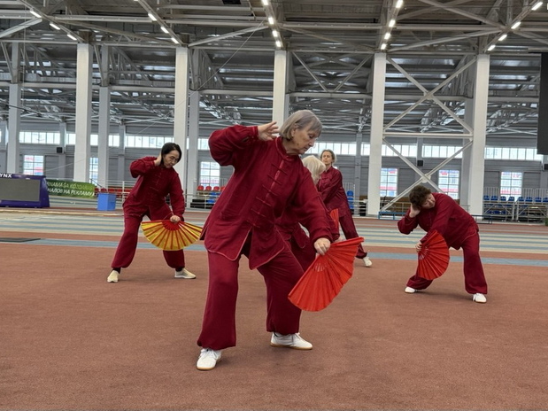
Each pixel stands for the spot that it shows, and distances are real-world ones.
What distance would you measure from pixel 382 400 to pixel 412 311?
8.97 ft

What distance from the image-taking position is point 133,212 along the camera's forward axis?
23.6 ft

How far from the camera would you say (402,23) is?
2514 centimetres

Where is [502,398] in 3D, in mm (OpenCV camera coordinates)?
(1328, 1120, 3200)

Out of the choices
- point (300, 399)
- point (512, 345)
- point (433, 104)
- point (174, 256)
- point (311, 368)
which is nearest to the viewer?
point (300, 399)

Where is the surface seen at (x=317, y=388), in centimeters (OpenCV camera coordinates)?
(26, 110, 332)

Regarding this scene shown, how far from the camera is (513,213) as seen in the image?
31058 mm

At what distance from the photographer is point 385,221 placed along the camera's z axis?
25.3 m

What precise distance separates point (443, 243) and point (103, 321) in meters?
3.80

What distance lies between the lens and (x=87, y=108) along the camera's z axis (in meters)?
28.3

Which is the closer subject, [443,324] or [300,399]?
[300,399]

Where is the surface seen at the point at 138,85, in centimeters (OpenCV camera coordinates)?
(-825, -731, 3398)

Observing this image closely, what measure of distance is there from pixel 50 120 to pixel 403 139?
3532cm

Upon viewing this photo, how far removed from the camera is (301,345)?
13.8ft

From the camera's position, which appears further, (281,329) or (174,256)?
(174,256)

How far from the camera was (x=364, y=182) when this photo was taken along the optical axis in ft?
180

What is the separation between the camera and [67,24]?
2651 cm

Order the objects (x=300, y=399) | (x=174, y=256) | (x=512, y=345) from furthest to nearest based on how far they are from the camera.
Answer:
(x=174, y=256)
(x=512, y=345)
(x=300, y=399)

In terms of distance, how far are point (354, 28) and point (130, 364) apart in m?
22.7

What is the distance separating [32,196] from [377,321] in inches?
880

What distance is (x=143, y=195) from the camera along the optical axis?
7.15m

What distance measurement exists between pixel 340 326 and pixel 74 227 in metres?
12.2

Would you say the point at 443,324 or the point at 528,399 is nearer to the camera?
the point at 528,399
